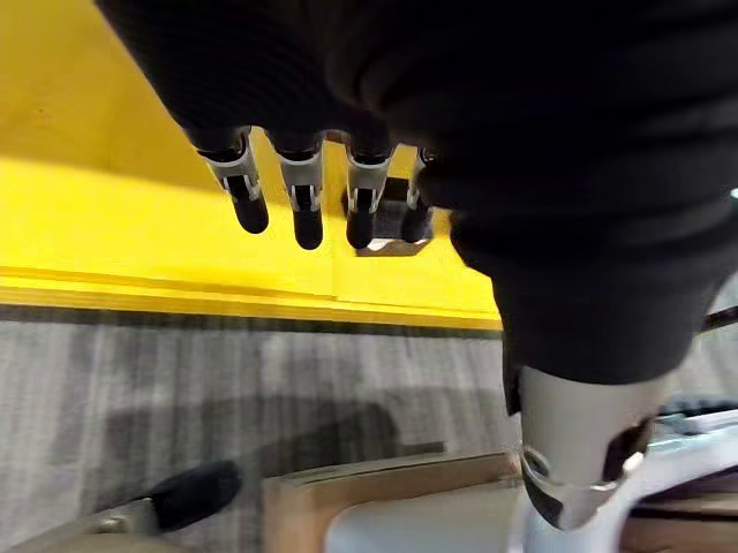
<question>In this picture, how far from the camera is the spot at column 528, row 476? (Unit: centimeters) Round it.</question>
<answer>~11 cm</answer>
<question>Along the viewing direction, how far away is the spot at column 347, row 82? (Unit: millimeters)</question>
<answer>~65 mm</answer>
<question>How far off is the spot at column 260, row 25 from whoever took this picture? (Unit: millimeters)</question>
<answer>~64 mm</answer>
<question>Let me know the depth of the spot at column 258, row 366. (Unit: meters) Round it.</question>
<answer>~0.57 m</answer>
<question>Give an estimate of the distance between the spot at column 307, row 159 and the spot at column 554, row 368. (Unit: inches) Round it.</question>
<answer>~5 in</answer>
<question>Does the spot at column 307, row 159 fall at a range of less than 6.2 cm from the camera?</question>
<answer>no</answer>
